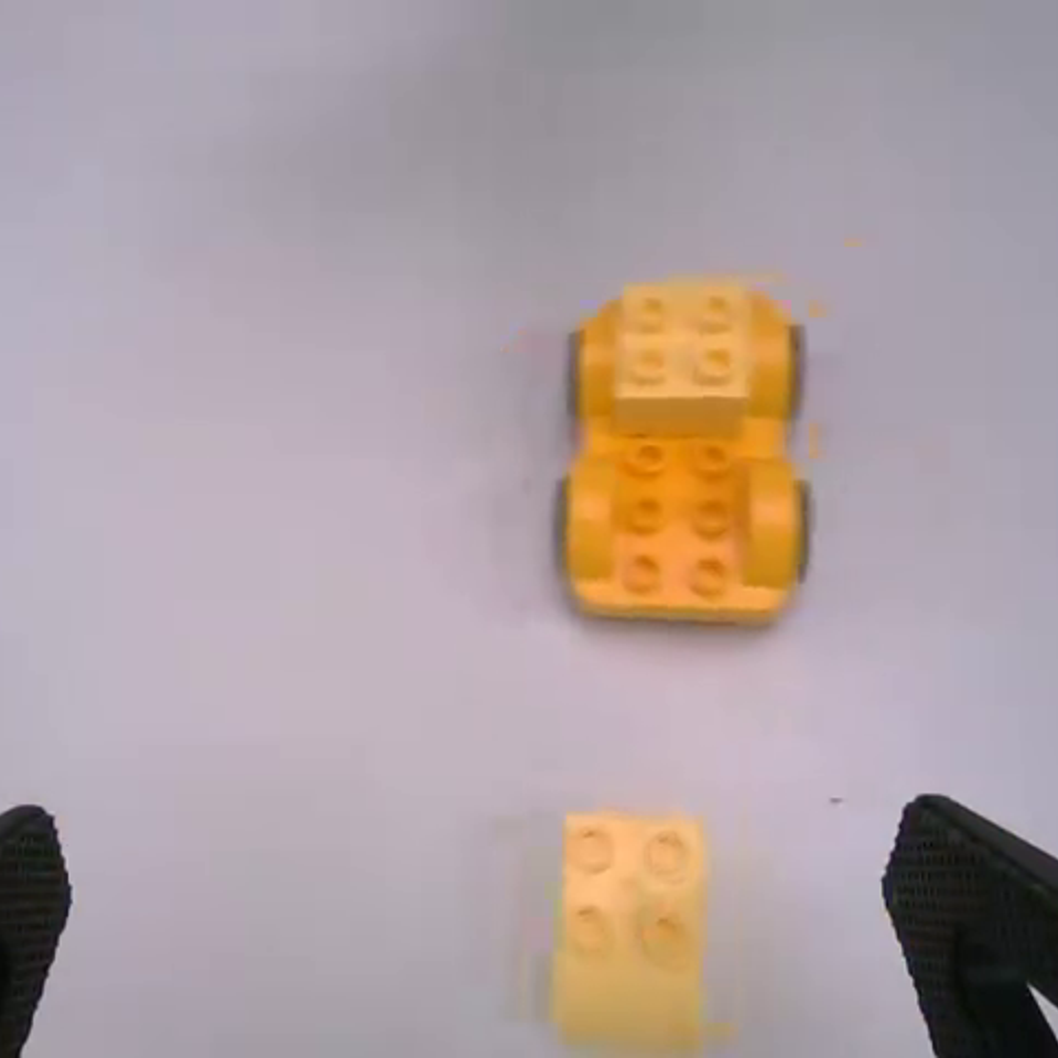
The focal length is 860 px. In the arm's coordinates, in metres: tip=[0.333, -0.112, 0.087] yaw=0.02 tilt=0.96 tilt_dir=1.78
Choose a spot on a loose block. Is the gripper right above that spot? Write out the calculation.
Loose block: at (629, 929)
Spot straight below the gripper: (607, 912)
Offset right in the picture: about 0.004 m
Offset up in the picture: about -0.003 m
Picture right, in the arm's axes = (cos(yaw), sin(yaw)) = (cos(0.02), sin(0.02)) = (1.000, 0.020)
Picture up, in the arm's axes = (-sin(yaw), cos(yaw)) = (-0.020, 1.000)
Move = offset right * picture right + offset up * picture up = 0.004 * (1.000, 0.020) + (-0.003) * (-0.020, 1.000) = (0.004, -0.003) m
Target = tip + move = (0.333, -0.112) + (0.004, -0.003) = (0.337, -0.115) m
Distance to move = sqrt(0.004^2 + (-0.003)^2) = 0.005 m
Lined up (within 0.02 m)? 0.005 < 0.02, so yes
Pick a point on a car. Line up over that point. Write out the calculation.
Car: at (684, 472)
Spot straight below the gripper: (607, 912)
Offset right in the picture: about 0.027 m
Offset up in the picture: about 0.104 m
Picture right, in the arm's axes = (cos(yaw), sin(yaw)) = (cos(0.02), sin(0.02)) = (1.000, 0.020)
Picture up, in the arm's axes = (-sin(yaw), cos(yaw)) = (-0.020, 1.000)
Move = offset right * picture right + offset up * picture up = 0.027 * (1.000, 0.020) + 0.104 * (-0.020, 1.000) = (0.025, 0.105) m
Target = tip + move = (0.333, -0.112) + (0.025, 0.105) = (0.358, -0.007) m
Distance to move = sqrt(0.025^2 + 0.105^2) = 0.108 m
Already lined up (within 0.02 m)? 0.108 >= 0.02, so no
